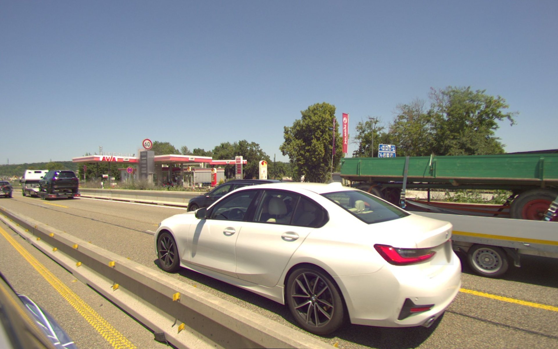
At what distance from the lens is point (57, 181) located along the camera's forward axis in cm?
2212

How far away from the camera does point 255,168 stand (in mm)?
76858

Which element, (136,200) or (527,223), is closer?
(527,223)

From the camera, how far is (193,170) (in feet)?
177

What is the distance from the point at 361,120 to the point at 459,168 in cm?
5164

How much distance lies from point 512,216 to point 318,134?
1203 inches

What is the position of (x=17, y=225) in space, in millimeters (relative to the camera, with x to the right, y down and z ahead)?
(-7398, 1452, 8342)

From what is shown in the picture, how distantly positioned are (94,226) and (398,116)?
50.1m

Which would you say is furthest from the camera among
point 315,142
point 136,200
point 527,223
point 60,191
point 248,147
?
point 248,147

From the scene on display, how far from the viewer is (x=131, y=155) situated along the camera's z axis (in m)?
49.5

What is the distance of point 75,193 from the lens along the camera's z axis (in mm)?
23720

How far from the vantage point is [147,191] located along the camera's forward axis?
18.3 meters

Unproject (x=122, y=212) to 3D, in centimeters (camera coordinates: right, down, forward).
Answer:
(-728, 181, 1386)

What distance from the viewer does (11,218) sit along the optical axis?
923cm

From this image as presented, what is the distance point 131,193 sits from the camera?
65.8ft

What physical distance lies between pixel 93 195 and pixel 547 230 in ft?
94.4

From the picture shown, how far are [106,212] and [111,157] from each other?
37.9m

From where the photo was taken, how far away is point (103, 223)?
10.2 meters

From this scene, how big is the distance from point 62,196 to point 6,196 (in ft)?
29.9

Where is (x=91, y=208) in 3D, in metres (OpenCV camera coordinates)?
(-9.96, 1.88, 15.82)

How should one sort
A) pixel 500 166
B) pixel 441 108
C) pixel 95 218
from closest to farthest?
pixel 500 166 < pixel 95 218 < pixel 441 108

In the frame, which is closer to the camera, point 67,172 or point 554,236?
point 554,236

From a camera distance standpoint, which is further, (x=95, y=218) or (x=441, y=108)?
(x=441, y=108)
